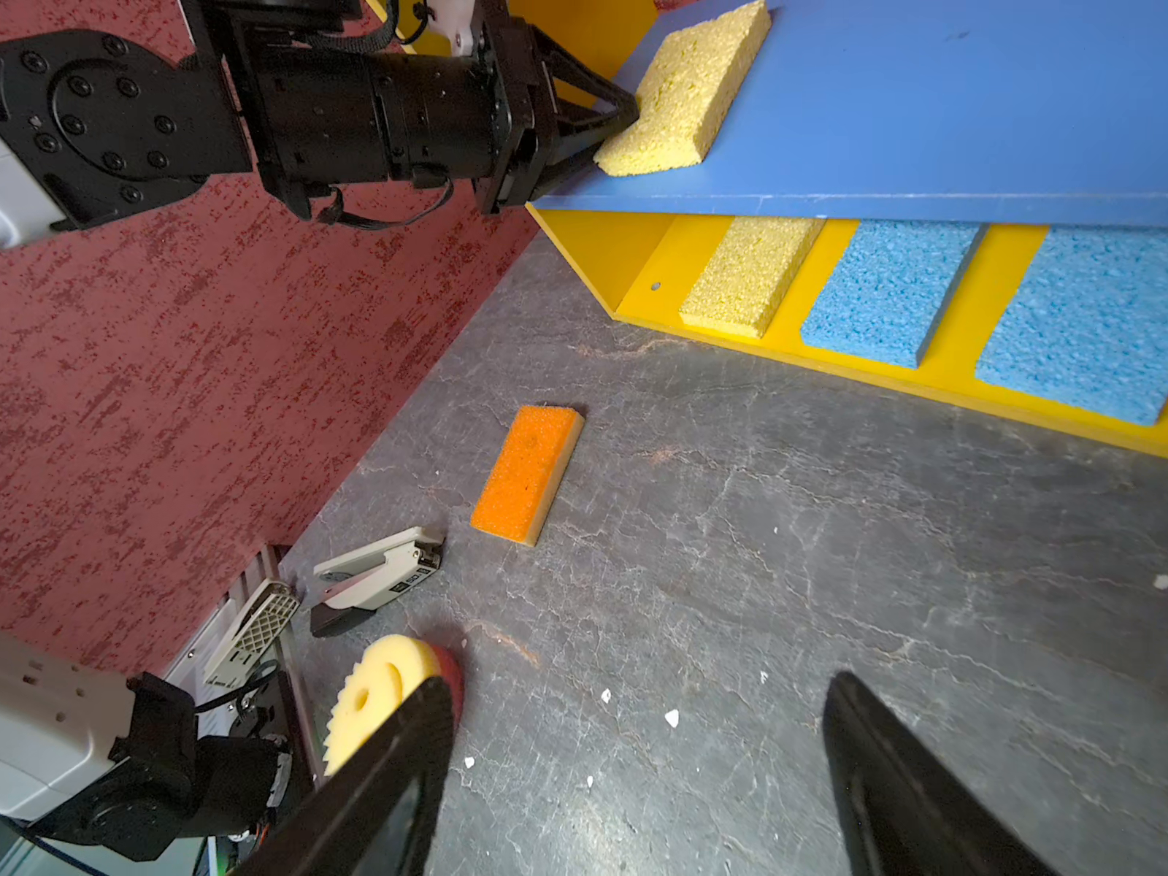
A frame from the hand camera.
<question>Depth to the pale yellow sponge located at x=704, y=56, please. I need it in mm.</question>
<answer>312 mm</answer>
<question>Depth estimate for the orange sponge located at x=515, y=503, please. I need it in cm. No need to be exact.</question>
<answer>41 cm</answer>
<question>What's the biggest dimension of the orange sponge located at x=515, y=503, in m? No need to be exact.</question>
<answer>0.11 m</answer>
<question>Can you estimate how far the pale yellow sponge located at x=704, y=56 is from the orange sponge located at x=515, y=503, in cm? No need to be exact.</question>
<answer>33 cm</answer>
